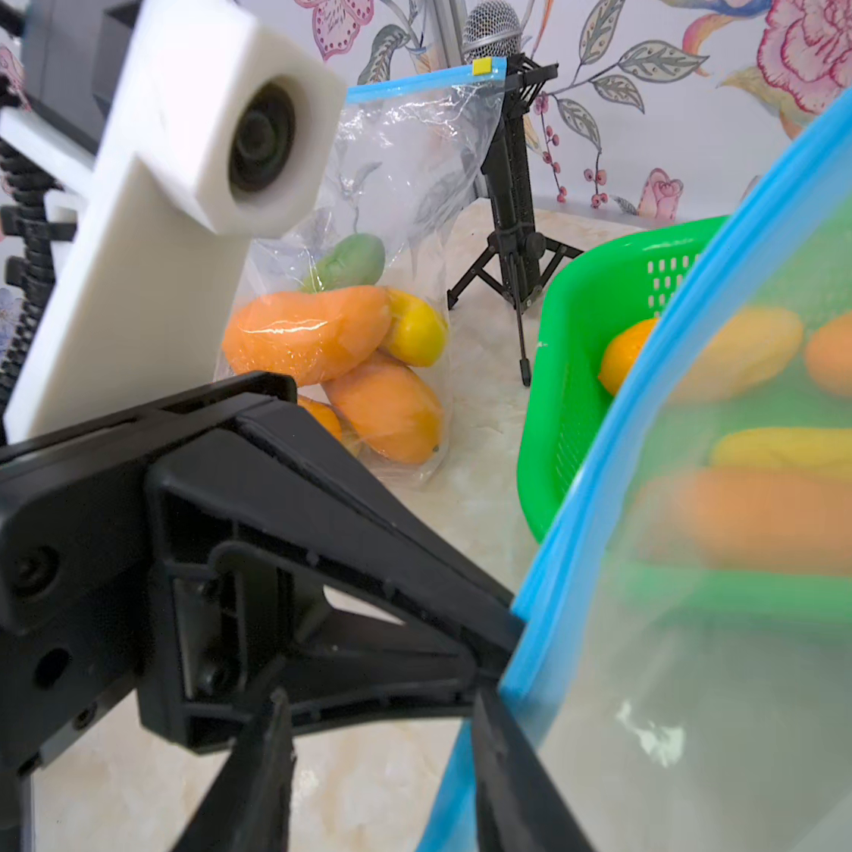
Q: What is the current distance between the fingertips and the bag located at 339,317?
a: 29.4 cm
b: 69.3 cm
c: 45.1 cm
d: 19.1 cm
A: a: 29.4 cm
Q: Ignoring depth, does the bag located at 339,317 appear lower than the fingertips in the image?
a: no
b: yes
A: a: no
